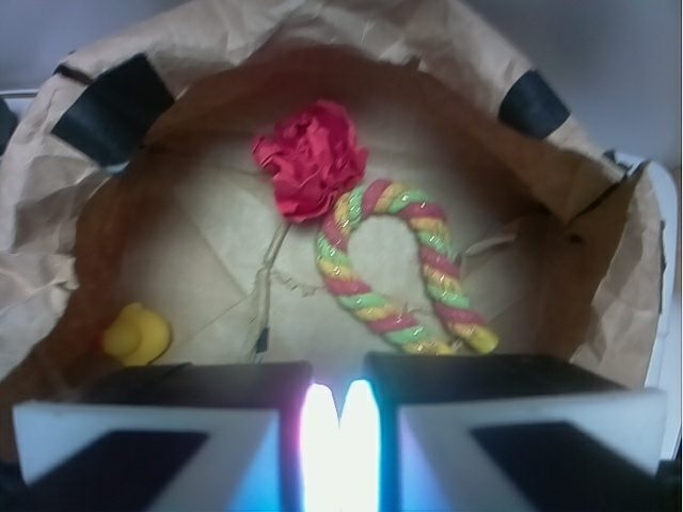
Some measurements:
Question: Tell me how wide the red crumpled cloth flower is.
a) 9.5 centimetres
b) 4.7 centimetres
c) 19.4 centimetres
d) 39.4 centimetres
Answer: b

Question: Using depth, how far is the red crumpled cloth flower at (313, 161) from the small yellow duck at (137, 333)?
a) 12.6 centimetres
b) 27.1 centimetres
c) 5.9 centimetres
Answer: a

